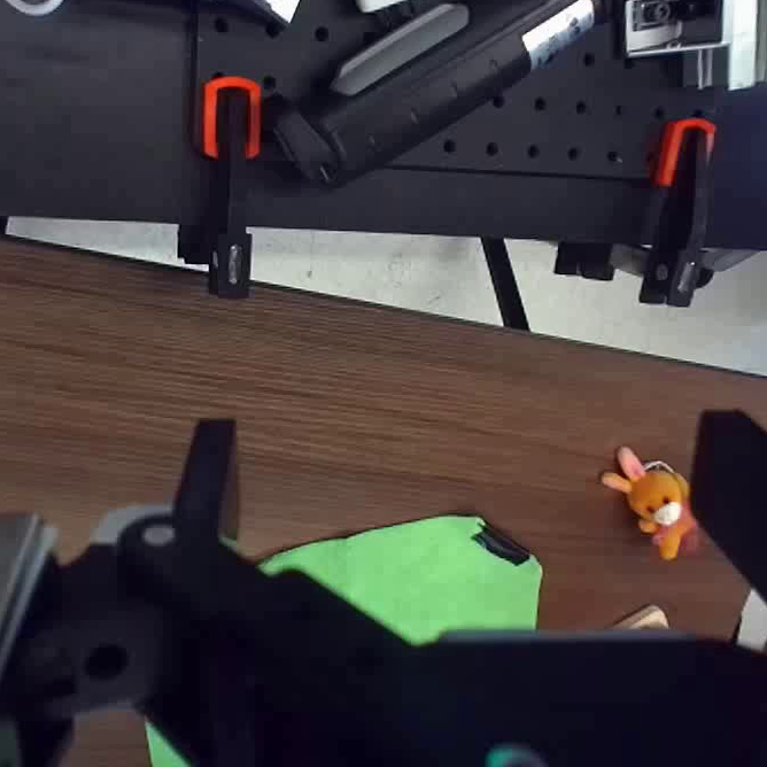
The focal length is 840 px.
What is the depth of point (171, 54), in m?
0.449
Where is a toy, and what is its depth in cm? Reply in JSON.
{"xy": [657, 489], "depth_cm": 62.5}
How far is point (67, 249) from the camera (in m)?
0.497
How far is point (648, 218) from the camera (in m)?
0.540
